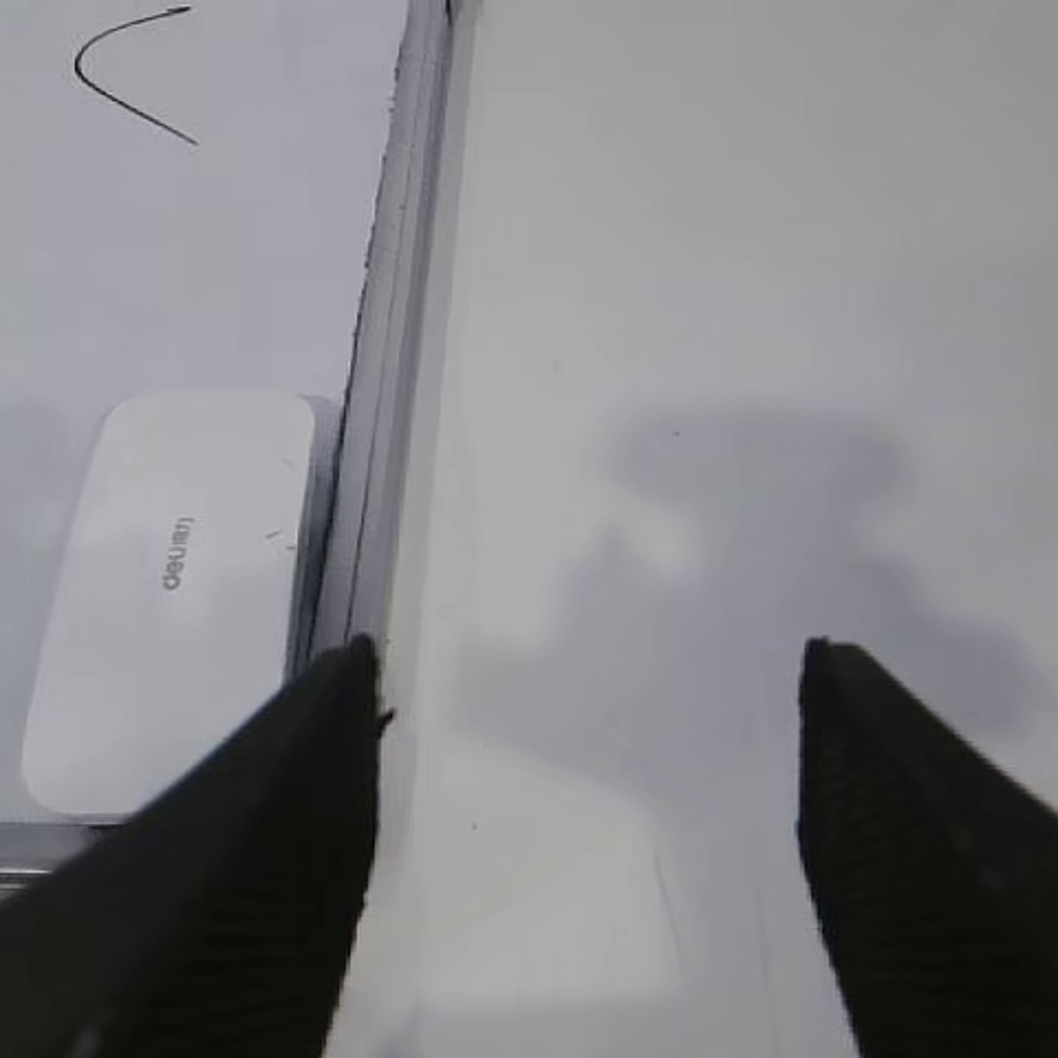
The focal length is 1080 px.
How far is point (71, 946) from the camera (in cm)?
6.7
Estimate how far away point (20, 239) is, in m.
0.41
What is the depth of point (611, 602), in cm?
34.4
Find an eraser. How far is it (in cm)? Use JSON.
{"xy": [168, 591], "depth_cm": 28.7}
